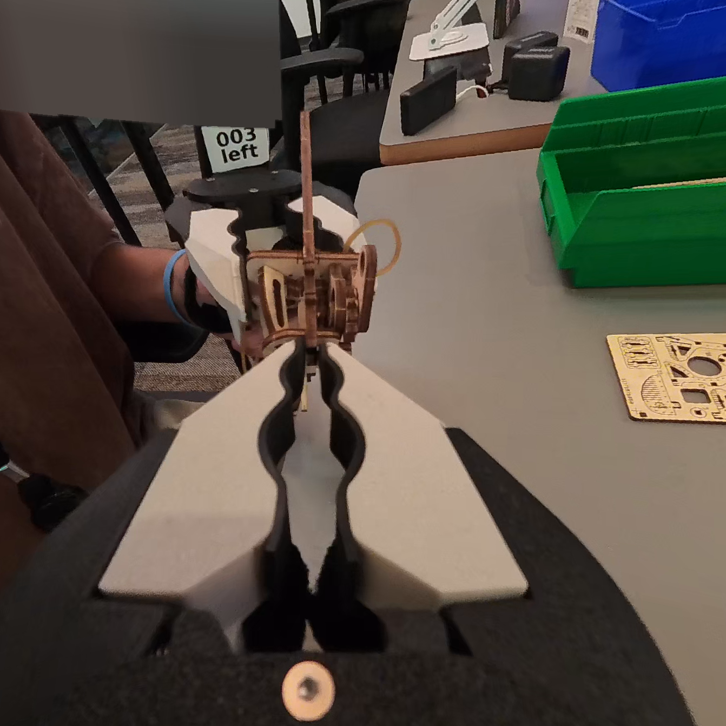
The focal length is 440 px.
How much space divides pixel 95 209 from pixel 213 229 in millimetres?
237

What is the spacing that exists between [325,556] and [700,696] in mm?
206

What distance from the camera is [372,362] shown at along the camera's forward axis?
0.421 metres

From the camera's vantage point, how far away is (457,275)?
500 mm

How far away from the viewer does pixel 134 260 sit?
0.363 metres

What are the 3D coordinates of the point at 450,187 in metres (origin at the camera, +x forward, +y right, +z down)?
(0.641, 0.116, -0.240)

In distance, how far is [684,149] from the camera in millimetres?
535

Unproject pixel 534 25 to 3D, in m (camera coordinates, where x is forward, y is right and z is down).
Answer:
(1.093, 0.378, -0.760)

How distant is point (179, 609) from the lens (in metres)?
0.058

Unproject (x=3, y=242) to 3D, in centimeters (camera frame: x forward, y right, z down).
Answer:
(23.6, -20.9, -6.9)

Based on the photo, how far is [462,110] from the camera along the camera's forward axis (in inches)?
30.95

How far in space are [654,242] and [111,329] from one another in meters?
0.465

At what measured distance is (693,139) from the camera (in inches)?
20.71

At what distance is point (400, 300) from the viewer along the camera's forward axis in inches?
18.95

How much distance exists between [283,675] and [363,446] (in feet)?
0.157

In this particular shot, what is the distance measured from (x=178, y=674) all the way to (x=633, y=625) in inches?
2.37

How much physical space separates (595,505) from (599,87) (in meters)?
0.719

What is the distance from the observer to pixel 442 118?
76.9 centimetres
